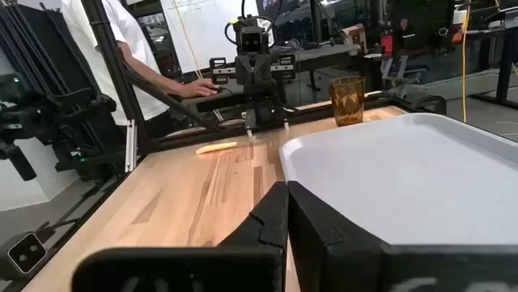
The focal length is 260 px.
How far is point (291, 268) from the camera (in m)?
0.298
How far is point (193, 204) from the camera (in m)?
0.465
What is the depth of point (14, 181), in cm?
248.2
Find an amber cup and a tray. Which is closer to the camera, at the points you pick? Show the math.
Amber cup: pixel (346, 86), depth ≈ 62.9 cm
Tray: pixel (414, 173), depth ≈ 42.0 cm
Comparison: 42.0 < 62.9
Closer to the camera: tray
